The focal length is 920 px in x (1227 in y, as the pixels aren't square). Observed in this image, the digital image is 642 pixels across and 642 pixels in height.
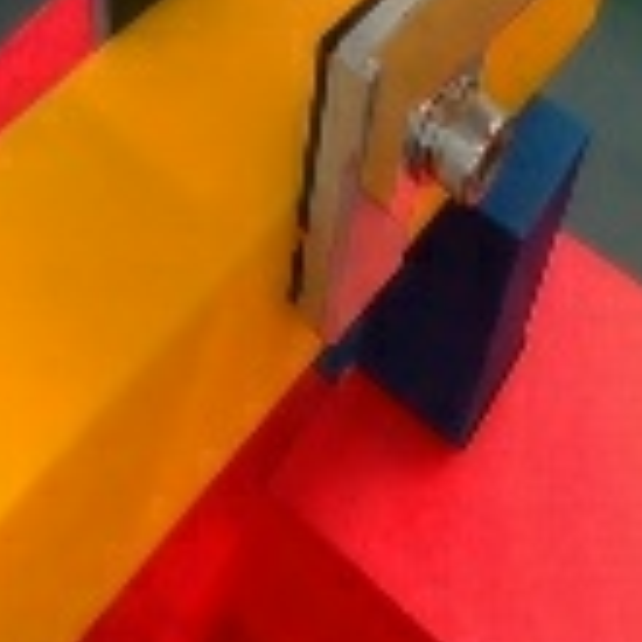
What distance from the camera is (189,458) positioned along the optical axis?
0.432ft

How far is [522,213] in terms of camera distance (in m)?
0.18

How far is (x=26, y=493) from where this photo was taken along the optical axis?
0.325 feet

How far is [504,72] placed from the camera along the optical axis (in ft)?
0.56

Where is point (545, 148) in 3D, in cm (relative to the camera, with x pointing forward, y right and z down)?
(19.0, 4.4, -2.5)

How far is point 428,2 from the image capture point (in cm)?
11.0

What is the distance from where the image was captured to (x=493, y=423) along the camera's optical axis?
225mm

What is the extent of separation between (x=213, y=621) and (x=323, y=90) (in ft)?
0.47

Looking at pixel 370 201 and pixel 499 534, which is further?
pixel 499 534

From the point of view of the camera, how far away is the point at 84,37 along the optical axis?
27.9 cm

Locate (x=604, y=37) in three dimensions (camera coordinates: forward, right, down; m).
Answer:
(0.391, 0.112, -0.085)

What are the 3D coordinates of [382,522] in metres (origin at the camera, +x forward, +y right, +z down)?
(0.209, 0.013, 0.034)

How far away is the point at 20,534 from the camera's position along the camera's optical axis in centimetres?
10.1

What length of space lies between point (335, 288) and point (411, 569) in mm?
91

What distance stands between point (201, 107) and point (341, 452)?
0.323 feet

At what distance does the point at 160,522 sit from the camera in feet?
0.43

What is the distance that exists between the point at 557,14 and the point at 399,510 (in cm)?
8.5

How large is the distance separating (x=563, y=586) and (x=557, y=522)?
1.2cm

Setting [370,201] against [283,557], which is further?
[283,557]

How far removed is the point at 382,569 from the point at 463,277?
0.168 ft
